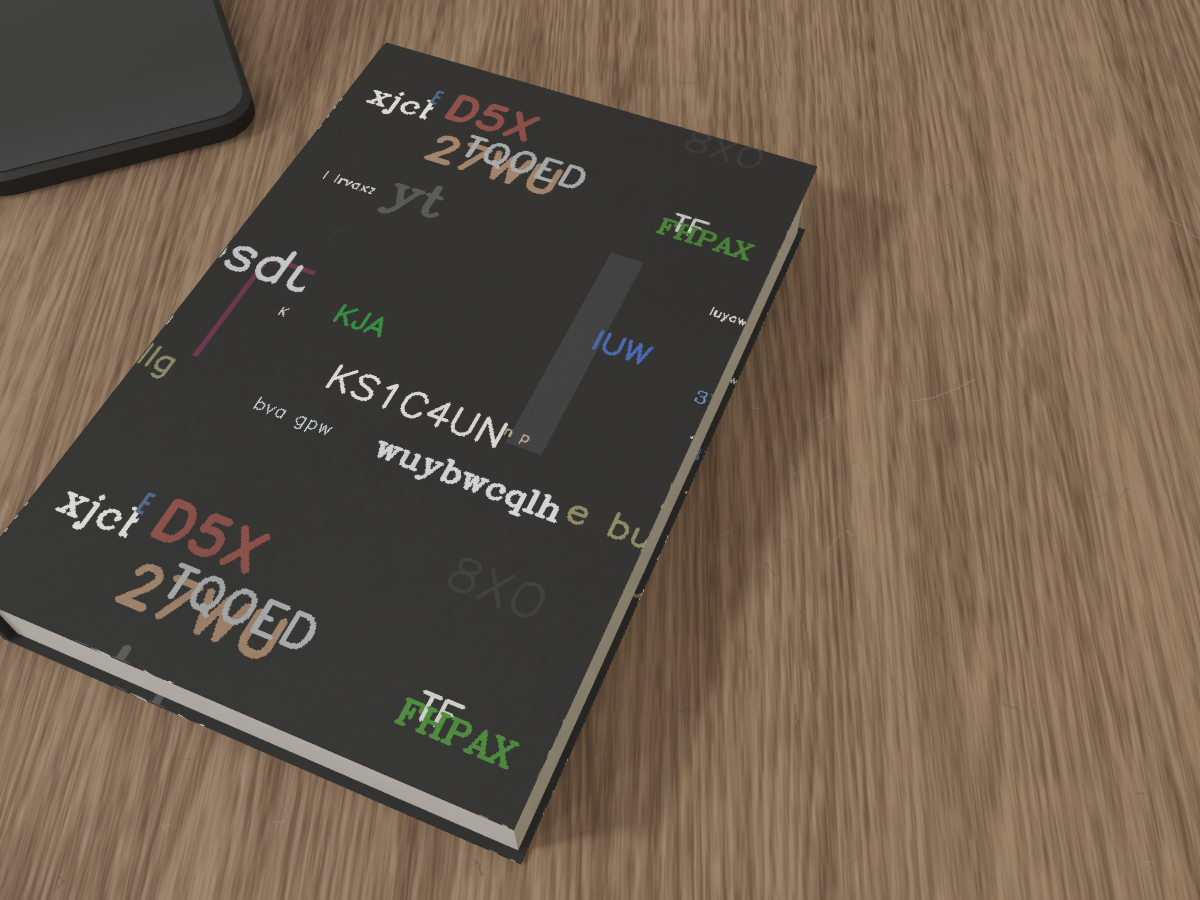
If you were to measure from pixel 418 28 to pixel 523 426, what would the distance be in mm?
165

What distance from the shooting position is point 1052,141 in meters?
0.34

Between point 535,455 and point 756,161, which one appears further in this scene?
point 756,161

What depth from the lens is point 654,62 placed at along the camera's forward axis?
36.3 centimetres

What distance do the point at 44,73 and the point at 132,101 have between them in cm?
2.9

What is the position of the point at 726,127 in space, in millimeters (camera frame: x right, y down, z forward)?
(35, -90, 348)

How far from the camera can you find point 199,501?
0.26m

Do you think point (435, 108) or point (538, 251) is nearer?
point (538, 251)

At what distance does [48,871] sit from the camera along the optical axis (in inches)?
9.39

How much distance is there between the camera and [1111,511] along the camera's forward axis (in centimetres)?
28.1

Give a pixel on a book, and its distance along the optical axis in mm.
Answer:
[416, 440], 264 mm

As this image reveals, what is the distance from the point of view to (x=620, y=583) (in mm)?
245

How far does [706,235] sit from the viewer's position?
0.967 feet

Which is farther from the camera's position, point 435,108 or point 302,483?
point 435,108

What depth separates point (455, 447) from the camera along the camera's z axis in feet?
0.86

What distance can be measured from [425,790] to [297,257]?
5.19 inches

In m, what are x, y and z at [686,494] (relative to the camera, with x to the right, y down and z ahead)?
(0.020, 0.010, 0.283)
